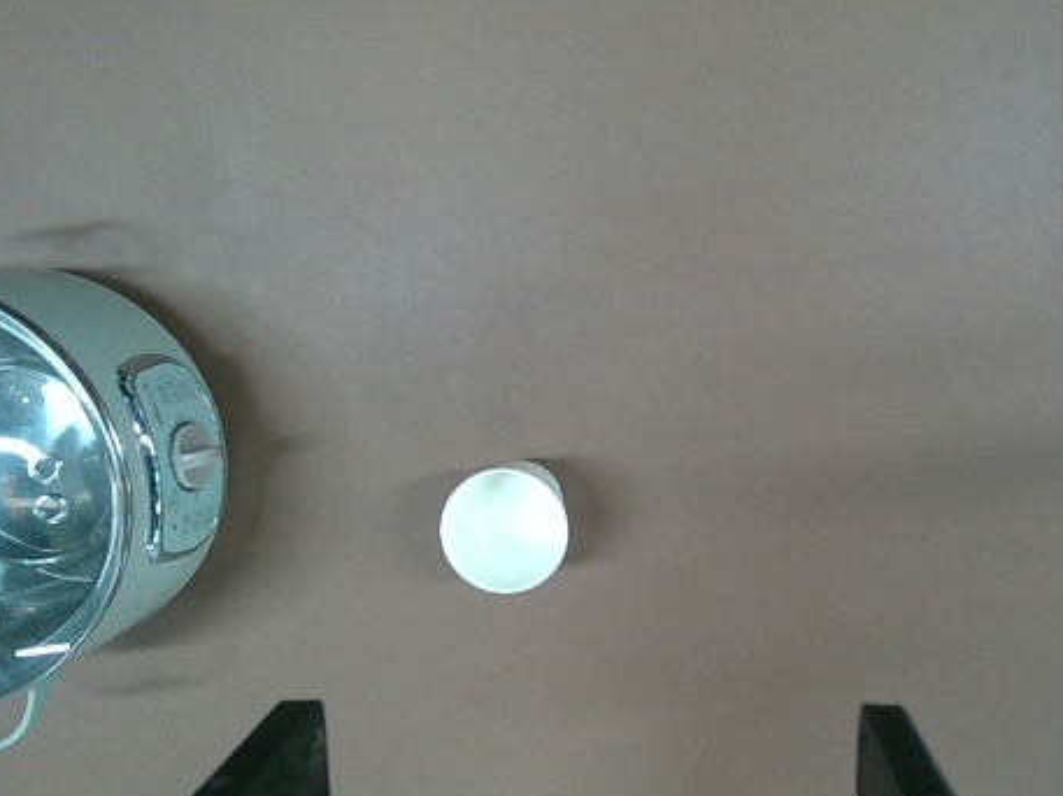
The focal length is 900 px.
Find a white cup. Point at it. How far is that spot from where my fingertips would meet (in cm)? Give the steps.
Where the fingertips would meet: at (592, 754), depth: about 16.4 cm
White cup: at (505, 524), depth: about 54.9 cm
Ahead = object depth - fingertip depth = 54.9 - 16.4 = 38.5 cm
Right of the fingertips: about -7.7 cm
Down from the fingertips: about 0.6 cm
Total distance = sqrt(ahead^2 + right^2 + down^2) = sqrt(38.5^2 + (-7.7)^2 + 0.6^2) = 39.3 cm
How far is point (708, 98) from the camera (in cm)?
59.2
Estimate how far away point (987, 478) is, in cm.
62.9
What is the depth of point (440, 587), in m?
0.63
